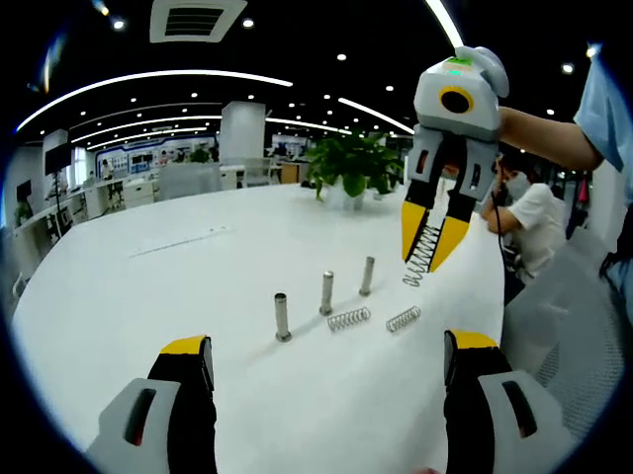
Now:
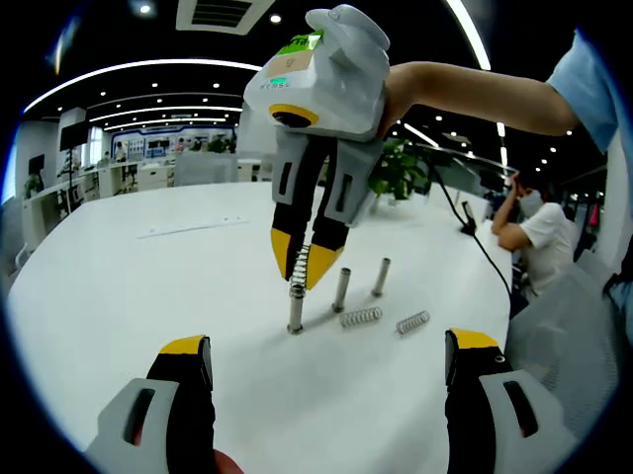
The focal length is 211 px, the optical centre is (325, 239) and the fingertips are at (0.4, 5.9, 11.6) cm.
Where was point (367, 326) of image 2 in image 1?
[356, 327]
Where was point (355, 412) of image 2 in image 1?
[349, 414]
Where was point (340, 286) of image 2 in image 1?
[325, 290]
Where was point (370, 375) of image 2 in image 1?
[361, 377]
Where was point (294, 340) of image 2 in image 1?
[283, 347]
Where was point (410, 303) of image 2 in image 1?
[399, 299]
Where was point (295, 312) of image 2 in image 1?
[281, 319]
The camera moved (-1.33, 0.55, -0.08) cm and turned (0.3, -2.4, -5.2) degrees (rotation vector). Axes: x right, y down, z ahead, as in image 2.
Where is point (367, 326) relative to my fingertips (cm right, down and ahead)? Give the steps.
Same point in image 1: (356, 327)
Lens distortion: too large to triangulate
Depth by eye ≈ 23.6 cm
Right of the camera ≈ 5.1 cm
Down from the camera ≈ 10.6 cm
From the fingertips = (right, down, depth) - fingertips = (5.1, 10.6, 23.6) - (0.4, 5.9, 11.6) = (4.7, 4.7, 12.0) cm
Would closing now pinch that exact spot? no
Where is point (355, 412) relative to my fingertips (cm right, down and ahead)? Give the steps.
Same point in image 1: (349, 414)
Lens distortion: too large to triangulate
Depth by eye ≈ 13.1 cm
Right of the camera ≈ 2.6 cm
Down from the camera ≈ 14.6 cm
From the fingertips = (right, down, depth) - fingertips = (2.6, 14.6, 13.1) - (0.4, 5.9, 11.6) = (2.2, 8.7, 1.5) cm
Would closing now pinch that exact spot? no
